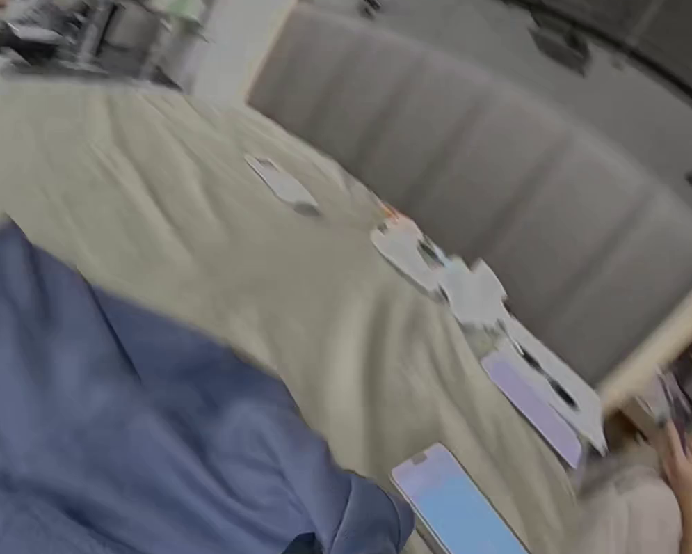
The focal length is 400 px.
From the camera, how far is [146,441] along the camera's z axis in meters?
0.138

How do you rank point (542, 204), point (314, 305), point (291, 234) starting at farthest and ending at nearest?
1. point (542, 204)
2. point (291, 234)
3. point (314, 305)

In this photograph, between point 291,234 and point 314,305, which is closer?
point 314,305

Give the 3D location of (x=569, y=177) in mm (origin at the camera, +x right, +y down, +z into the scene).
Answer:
(358, -177, 579)

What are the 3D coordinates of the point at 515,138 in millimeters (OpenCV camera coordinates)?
(283, -246, 624)

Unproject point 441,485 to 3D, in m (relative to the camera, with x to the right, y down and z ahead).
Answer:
(0.066, 0.135, 0.232)

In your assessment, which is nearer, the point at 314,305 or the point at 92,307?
the point at 92,307

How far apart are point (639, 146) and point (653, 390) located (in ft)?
1.274

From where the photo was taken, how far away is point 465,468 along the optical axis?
0.261m

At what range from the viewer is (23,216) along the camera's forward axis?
25.5 cm

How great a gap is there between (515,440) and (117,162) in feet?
1.697

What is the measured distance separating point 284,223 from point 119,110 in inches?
15.89

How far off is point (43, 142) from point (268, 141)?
18.38 inches

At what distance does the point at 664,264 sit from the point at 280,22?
100.0 centimetres

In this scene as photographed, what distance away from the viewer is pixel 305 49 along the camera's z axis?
2.852 ft

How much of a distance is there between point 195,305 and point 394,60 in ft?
2.268

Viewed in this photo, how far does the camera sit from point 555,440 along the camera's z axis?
36.7cm

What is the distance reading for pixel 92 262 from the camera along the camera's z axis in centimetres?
25.3

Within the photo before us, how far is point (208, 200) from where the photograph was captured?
428 millimetres

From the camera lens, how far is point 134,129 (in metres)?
0.527

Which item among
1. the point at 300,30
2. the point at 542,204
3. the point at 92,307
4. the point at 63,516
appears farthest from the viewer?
the point at 300,30

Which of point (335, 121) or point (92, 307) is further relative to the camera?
point (335, 121)

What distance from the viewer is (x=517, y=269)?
63.6 centimetres
